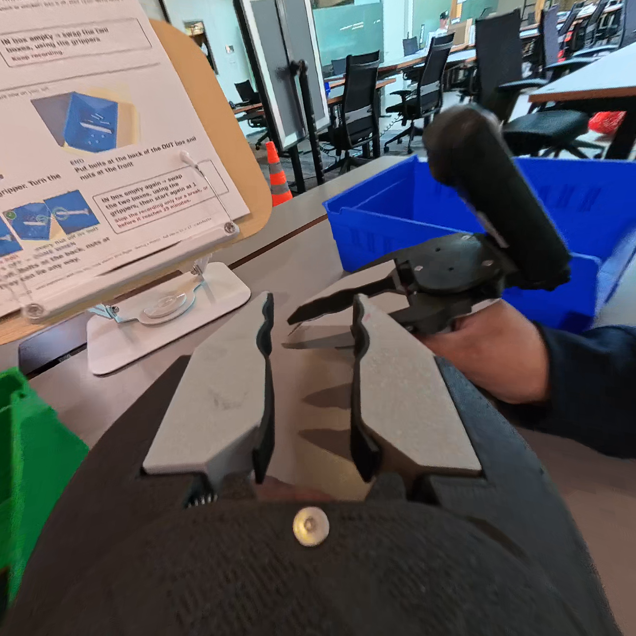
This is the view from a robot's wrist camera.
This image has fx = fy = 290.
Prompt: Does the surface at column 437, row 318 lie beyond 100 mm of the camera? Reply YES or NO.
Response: YES

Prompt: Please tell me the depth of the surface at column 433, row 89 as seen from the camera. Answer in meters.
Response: Roughly 3.327 m

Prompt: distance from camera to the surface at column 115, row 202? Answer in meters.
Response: Roughly 0.291 m

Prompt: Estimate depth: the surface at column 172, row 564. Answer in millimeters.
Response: Roughly 44 mm

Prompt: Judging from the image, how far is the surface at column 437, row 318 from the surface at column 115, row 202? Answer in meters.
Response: Roughly 0.318 m

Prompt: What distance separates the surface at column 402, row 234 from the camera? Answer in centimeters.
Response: Roughly 31.6 cm

